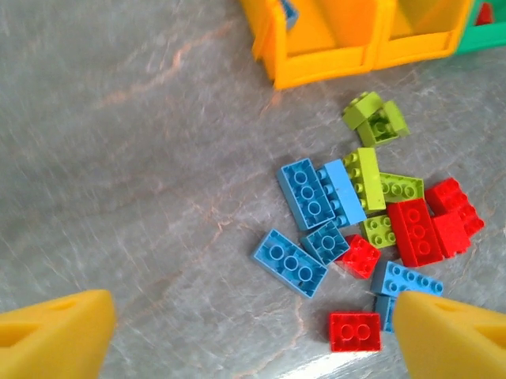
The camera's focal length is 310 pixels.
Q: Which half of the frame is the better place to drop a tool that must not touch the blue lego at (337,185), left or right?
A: left
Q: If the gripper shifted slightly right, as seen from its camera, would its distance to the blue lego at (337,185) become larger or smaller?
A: smaller
